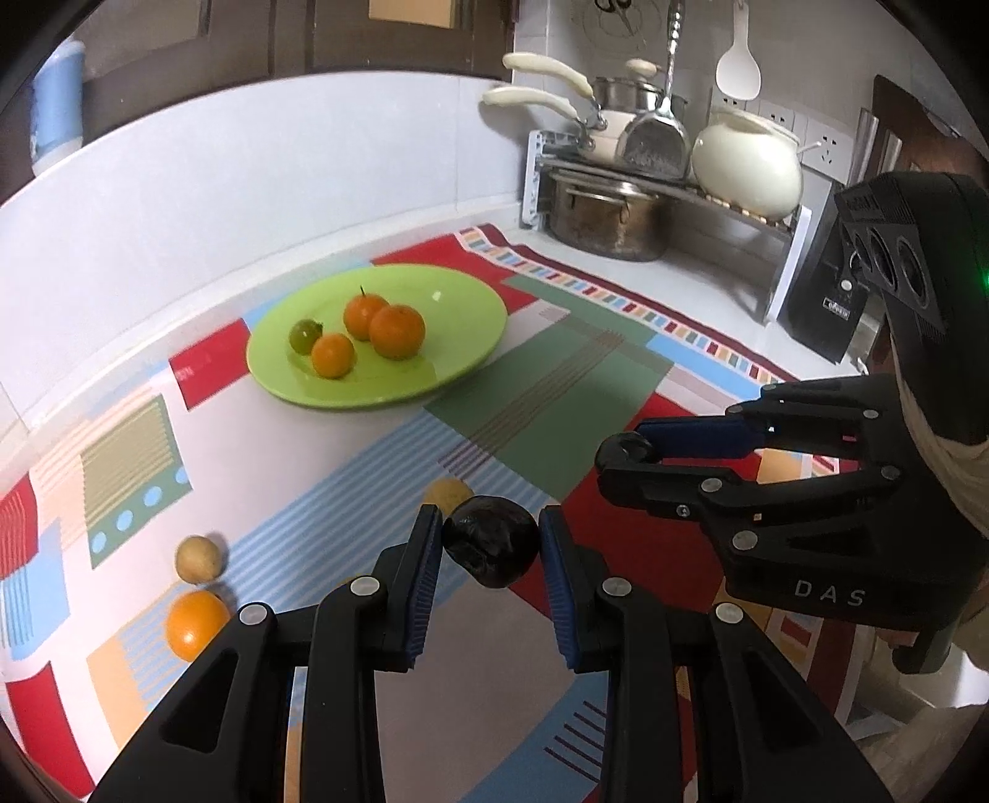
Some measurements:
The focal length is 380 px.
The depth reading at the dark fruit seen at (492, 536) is 109 millimetres.
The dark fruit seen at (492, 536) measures 29 millimetres across.
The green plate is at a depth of 308 millimetres.
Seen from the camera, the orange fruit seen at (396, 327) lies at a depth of 253 millimetres.
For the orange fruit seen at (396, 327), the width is 40 millimetres.
